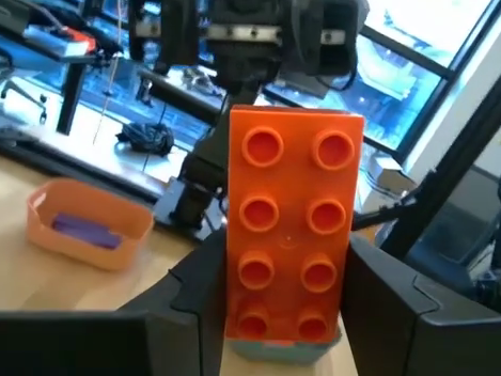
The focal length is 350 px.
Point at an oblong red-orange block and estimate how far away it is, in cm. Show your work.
Location: (290, 215)
Endpoints: (278, 343), (298, 108)
Apparent size = √((298 - 278)² + (343 - 108)²) = 236 px
Real size ≈ 6.4 cm
Distance from the camera = focal length × real size / apparent size = 350 × 6.4 / 236 = 9.5 cm
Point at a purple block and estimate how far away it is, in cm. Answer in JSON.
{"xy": [85, 225], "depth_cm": 51.5}
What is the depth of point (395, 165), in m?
3.30
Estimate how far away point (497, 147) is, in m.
2.62
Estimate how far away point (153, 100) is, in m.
1.11
